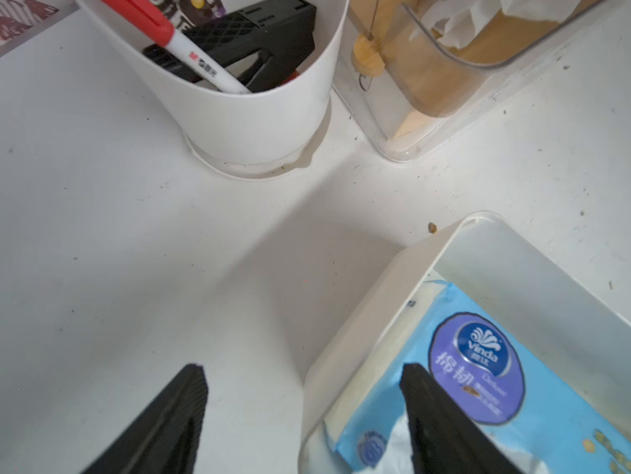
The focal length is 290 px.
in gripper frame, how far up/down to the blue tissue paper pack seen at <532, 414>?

4.9 centimeters down

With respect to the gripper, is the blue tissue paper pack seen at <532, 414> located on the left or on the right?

right

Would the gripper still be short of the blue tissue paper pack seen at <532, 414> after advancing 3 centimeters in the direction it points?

no

